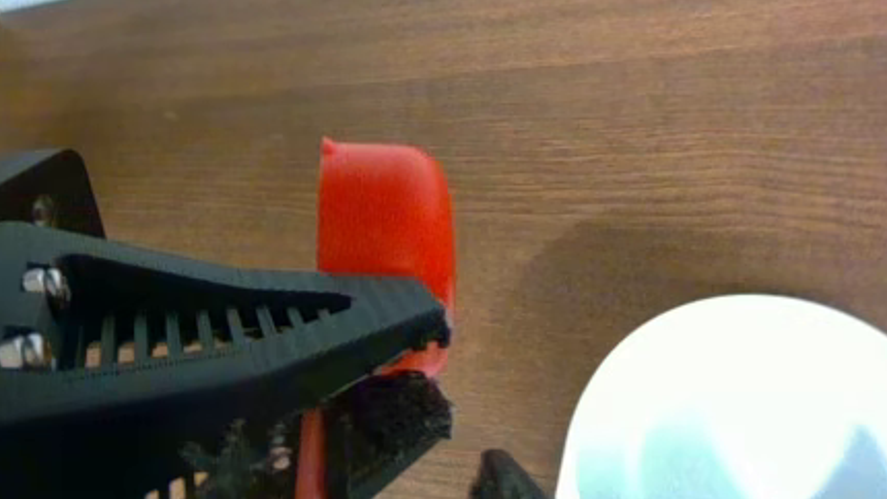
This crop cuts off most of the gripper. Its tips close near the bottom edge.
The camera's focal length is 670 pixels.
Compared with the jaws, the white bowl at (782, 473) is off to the right.
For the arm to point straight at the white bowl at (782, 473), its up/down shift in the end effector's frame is 0.113 m down.
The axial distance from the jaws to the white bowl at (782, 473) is 0.117 m.
